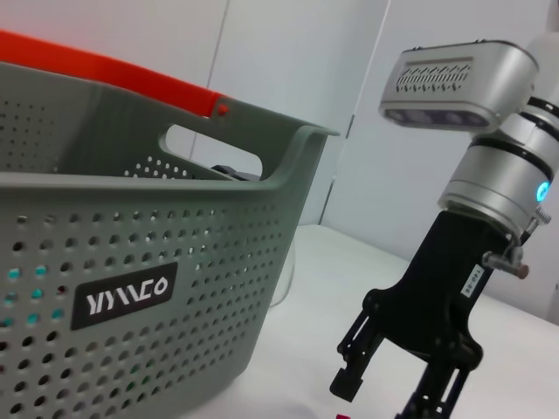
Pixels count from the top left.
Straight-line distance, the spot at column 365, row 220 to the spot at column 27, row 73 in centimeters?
64.1 cm
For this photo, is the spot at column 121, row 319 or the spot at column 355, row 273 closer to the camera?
the spot at column 121, row 319
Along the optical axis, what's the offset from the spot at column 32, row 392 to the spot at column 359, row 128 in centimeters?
71.6 cm
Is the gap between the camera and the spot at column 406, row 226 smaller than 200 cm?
yes
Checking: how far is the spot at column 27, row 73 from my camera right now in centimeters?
42.8 cm
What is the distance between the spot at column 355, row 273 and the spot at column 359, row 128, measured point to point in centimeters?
30.3 cm
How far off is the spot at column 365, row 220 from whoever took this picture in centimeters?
94.4 cm
